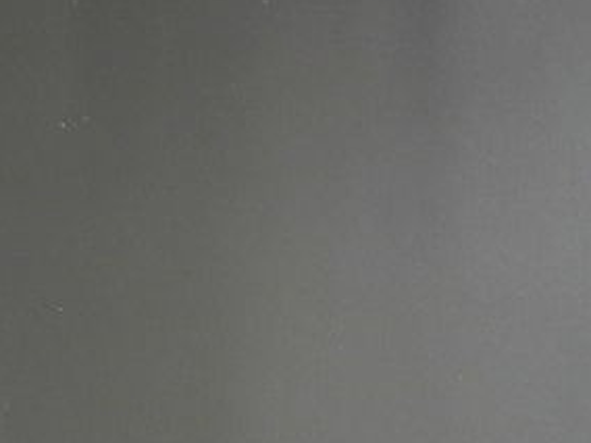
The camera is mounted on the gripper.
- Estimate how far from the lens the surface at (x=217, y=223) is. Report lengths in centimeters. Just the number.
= 36.9
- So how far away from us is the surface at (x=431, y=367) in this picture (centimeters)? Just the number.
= 36.4
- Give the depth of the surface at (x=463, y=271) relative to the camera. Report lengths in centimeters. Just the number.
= 36.3
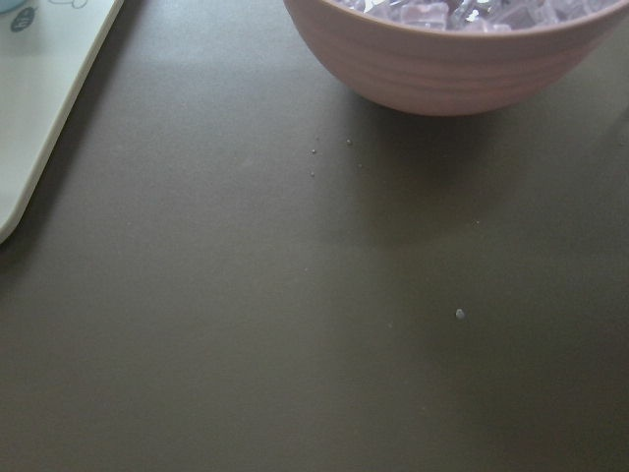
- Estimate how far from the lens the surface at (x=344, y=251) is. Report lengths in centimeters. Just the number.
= 24.8
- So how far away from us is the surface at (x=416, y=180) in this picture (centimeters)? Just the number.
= 26.5
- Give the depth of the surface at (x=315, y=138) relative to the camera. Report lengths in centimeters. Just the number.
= 28.2
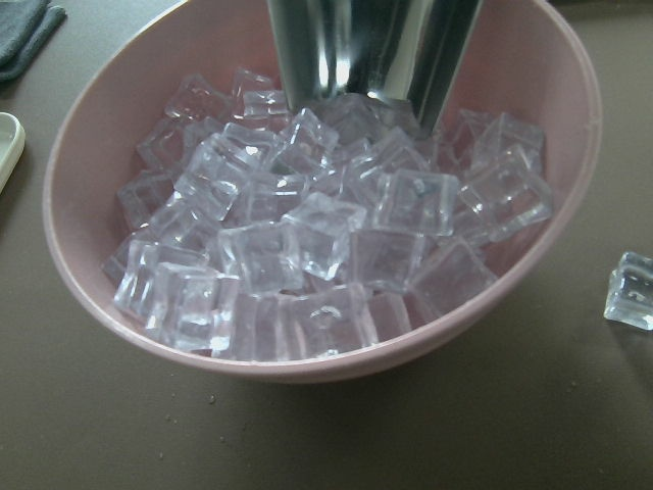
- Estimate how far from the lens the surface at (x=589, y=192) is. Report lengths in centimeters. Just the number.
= 24.4
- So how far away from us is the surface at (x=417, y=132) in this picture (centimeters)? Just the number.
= 21.1
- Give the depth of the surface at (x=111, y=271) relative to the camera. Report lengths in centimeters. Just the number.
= 19.0
